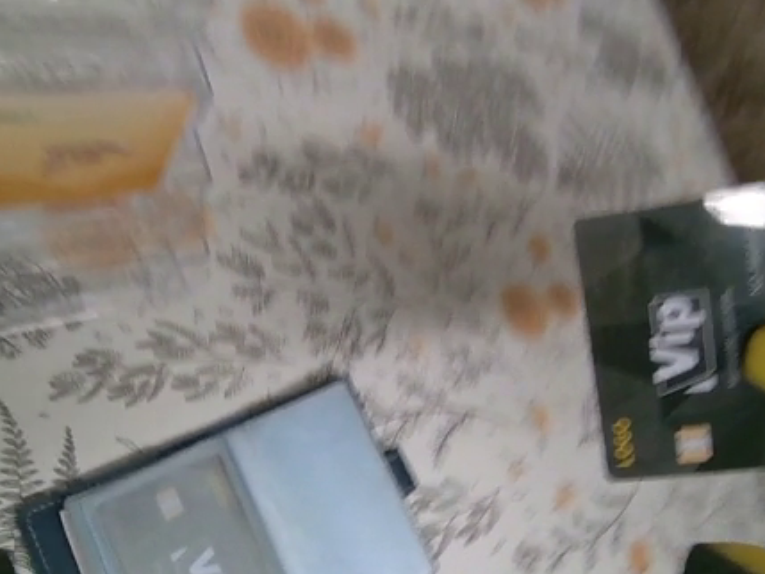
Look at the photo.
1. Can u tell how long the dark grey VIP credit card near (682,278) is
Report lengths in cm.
8.2 centimetres
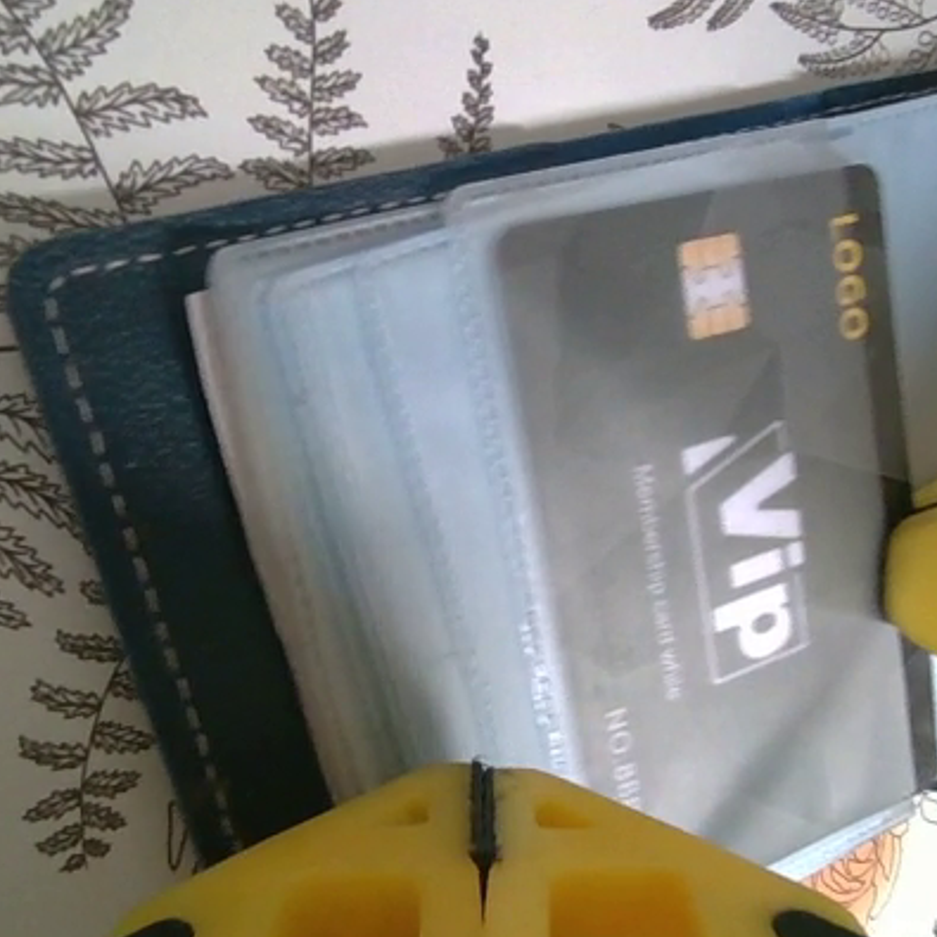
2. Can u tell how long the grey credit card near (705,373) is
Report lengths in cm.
8.3 centimetres
